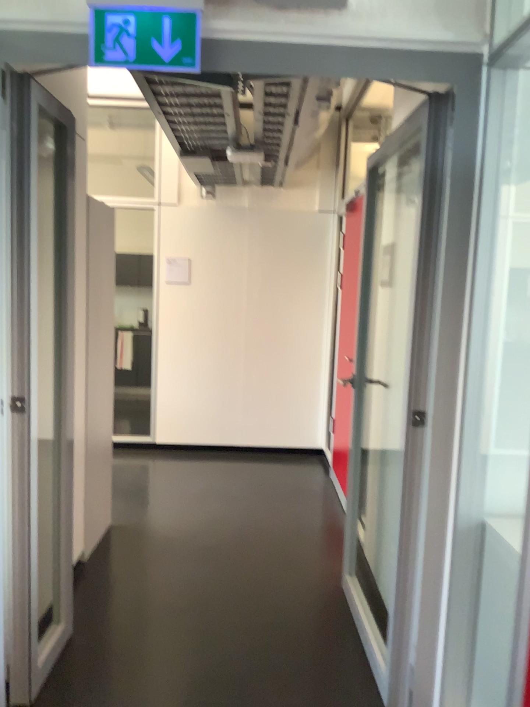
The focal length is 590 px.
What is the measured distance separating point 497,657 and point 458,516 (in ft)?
1.32

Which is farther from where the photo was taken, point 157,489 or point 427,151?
point 157,489

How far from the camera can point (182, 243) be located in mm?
4988

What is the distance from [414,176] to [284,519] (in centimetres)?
233

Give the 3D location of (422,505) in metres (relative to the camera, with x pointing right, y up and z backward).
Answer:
(0.51, -0.50, -1.91)

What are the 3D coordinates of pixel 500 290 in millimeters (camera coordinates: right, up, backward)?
(706, 186, -1777)

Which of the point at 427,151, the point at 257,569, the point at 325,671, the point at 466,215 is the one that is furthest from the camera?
the point at 257,569

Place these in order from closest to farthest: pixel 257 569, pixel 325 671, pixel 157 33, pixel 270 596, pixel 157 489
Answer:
pixel 157 33
pixel 325 671
pixel 270 596
pixel 257 569
pixel 157 489

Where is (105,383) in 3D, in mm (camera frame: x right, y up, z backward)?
(-919, -185, -3348)

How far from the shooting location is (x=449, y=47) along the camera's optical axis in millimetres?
1710

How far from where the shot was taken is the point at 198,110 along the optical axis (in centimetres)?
264

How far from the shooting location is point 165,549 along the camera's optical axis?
328 centimetres

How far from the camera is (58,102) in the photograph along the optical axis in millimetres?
2029

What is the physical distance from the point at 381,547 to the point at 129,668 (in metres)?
1.11

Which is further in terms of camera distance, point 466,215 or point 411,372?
point 411,372

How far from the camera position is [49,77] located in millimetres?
1852

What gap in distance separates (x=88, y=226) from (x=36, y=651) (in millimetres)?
1885

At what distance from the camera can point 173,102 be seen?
2.49 metres

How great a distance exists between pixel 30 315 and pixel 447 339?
133cm

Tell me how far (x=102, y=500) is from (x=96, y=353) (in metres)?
0.92

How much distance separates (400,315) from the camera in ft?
8.32

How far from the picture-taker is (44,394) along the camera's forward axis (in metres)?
2.10

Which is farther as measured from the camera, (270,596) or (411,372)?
(270,596)
